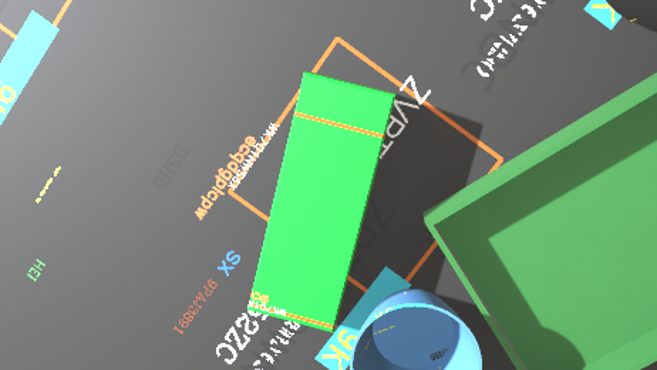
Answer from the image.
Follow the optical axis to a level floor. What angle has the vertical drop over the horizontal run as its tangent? 80 degrees
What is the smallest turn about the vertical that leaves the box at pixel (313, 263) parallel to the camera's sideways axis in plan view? 76 degrees
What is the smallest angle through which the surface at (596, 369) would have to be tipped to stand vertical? 1 degree
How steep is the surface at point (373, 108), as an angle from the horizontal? 0 degrees
